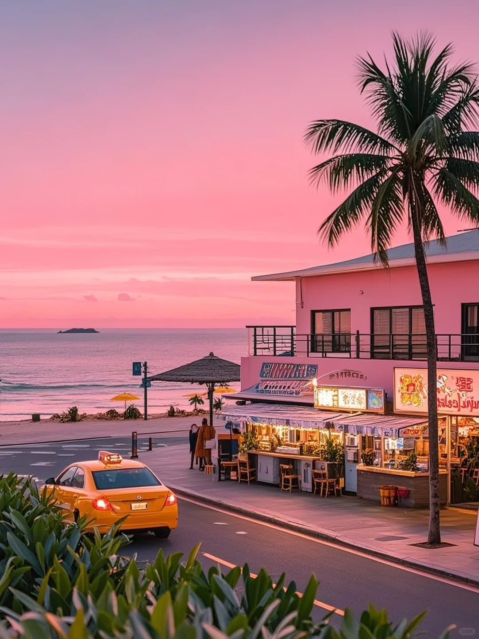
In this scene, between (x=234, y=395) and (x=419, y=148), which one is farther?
(x=234, y=395)

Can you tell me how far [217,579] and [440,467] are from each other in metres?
17.8

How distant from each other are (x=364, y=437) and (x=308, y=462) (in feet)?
6.23

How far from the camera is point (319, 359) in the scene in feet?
87.1

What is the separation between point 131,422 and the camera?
52.6m

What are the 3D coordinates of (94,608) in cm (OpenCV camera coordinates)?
(-86, 172, 493)

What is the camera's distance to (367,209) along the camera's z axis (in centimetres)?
1744

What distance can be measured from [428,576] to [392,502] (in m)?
7.47

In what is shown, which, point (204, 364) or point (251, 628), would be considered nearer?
point (251, 628)

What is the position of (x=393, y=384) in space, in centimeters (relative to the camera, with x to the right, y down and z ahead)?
(430, 183, 2325)

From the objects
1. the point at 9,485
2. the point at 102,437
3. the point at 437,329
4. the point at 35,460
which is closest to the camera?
the point at 9,485

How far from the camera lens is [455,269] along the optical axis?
80.0 feet

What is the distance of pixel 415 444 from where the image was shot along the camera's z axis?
886 inches

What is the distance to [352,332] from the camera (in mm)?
28688

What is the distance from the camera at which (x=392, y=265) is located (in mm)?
25969

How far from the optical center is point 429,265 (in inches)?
985

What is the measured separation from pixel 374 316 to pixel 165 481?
8780 mm

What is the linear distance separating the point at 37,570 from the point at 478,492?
56.1ft

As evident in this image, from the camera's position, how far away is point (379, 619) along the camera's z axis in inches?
189

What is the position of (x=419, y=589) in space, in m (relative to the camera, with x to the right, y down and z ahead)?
(2.90, 4.33, 13.37)

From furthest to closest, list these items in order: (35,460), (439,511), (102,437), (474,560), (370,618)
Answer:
1. (102,437)
2. (35,460)
3. (439,511)
4. (474,560)
5. (370,618)

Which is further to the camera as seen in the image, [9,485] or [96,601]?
[9,485]

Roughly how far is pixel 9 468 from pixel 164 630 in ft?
88.5
